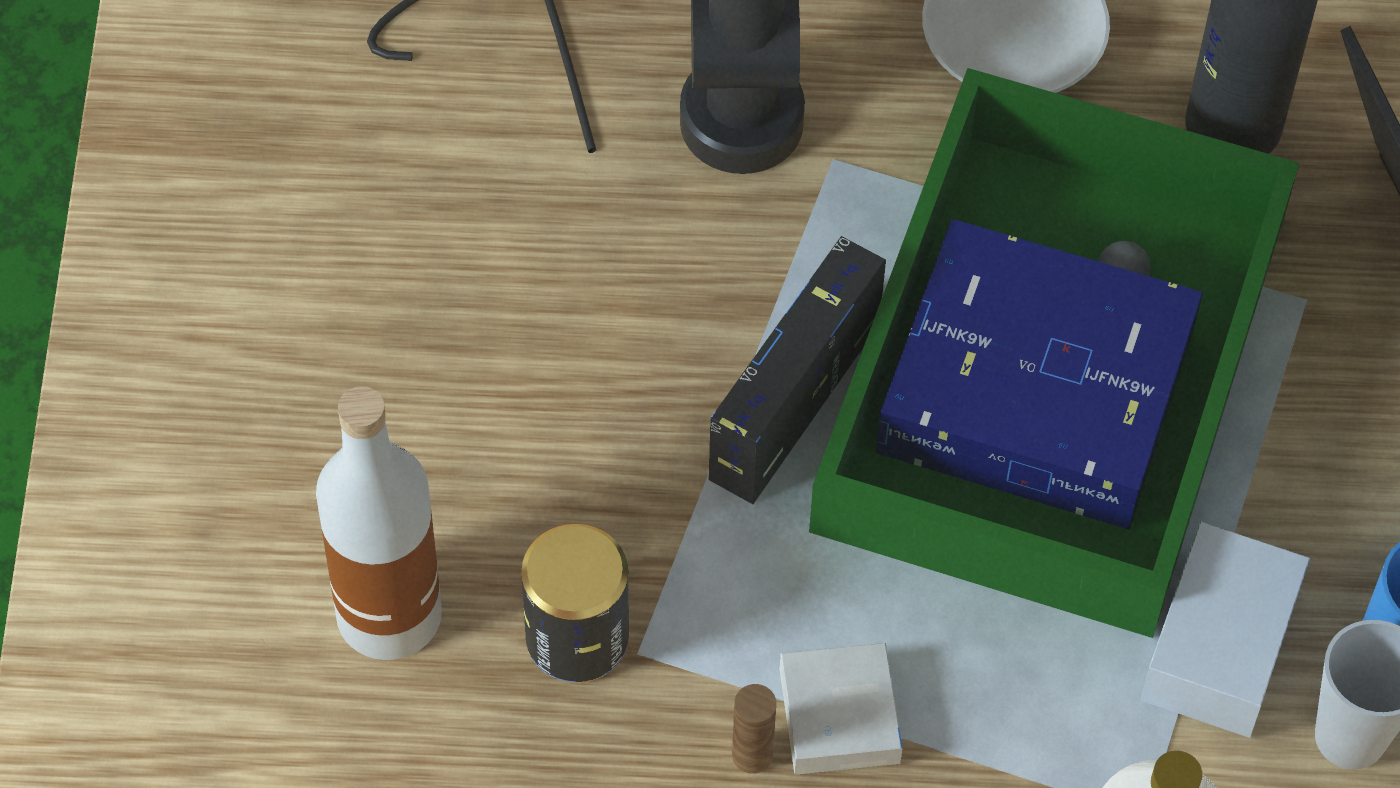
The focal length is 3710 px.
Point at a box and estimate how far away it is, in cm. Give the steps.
Position in the image: (1038, 373)
Endpoints: (909, 333), (1167, 411)
Apparent size = √((1167 − 909)² + (411 − 333)²) = 270 px
Physical size ≈ 19.5 cm
Distance from the camera = focal length × physical size / apparent size = 3710 × 19.5 / 270 = 267.9 cm
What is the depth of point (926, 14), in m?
2.902
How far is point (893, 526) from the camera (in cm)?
265.3
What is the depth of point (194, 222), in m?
2.831
